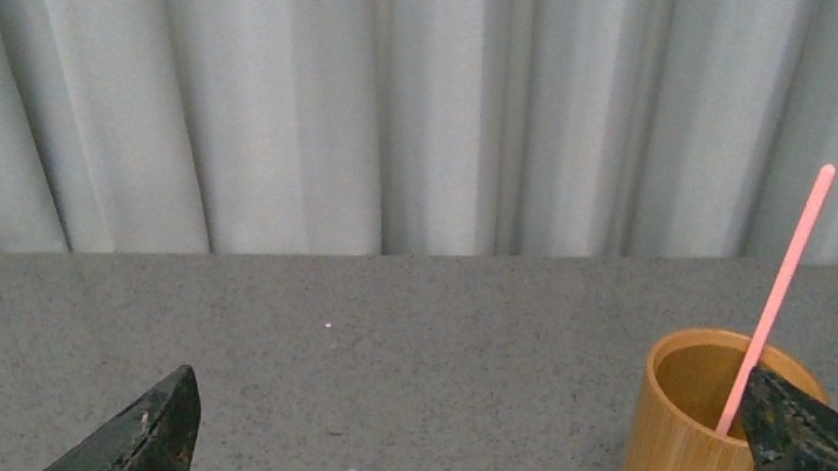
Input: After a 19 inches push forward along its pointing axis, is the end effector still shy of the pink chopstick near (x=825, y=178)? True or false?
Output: false
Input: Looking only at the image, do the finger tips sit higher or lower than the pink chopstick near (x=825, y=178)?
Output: lower
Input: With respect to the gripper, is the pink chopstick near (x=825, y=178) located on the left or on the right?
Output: right
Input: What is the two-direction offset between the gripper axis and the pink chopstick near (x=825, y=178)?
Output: 7.8 inches to the right, 2.7 inches down
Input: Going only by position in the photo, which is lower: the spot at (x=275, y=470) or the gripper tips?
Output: the spot at (x=275, y=470)
